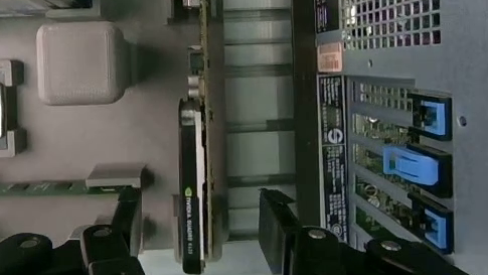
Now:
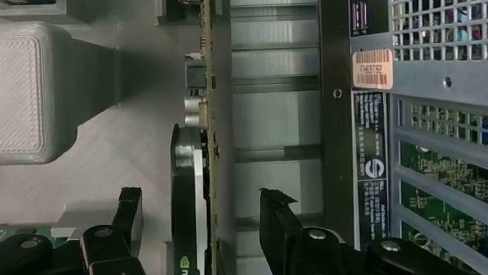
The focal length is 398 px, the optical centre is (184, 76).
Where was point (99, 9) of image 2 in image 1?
[120, 12]
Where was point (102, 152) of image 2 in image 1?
[122, 124]
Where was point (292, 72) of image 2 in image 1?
[272, 61]
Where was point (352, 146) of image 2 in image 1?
[317, 118]
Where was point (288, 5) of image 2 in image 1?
[269, 8]
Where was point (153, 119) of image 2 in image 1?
[162, 98]
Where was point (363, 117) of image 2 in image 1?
[326, 96]
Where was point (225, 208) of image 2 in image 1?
[219, 168]
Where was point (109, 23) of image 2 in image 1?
[128, 23]
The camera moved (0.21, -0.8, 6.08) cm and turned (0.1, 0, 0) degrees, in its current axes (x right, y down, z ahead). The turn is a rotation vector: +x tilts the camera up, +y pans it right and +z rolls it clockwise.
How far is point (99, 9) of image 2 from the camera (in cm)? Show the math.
In image 1: (120, 12)
Lens distortion: small
Without the rotation = (120, 12) rotated by (-0.1, 0, 0) degrees = (120, 13)
Shift in x = 120 - 99 = 21 px
Pixels from centre = 120 - 184 = -64 px
Depth = (focal length * move right - pixels from centre * move ahead) / shift = (398 * 0.21 - (-64) * 6.08) / 21 = (83.58 - (-389.12)) / 21 = 472.7 / 21 = 22.5 cm
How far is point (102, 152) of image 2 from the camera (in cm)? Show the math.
In image 1: (122, 124)
Lens distortion: small
Without the rotation = (122, 124) rotated by (-0.1, 0, 0) degrees = (122, 125)
Shift in y = 125 - 152 = -27 px
Pixels from centre = 125 - 76 = 49 px
Depth = (focal length * move down - pixels from centre * move ahead) / shift = (398 * (-0.8) - 49 * 6.08) / (-27) = (-318.4 - 297.92) / (-27) = -616.32 / (-27) = 22.8 cm
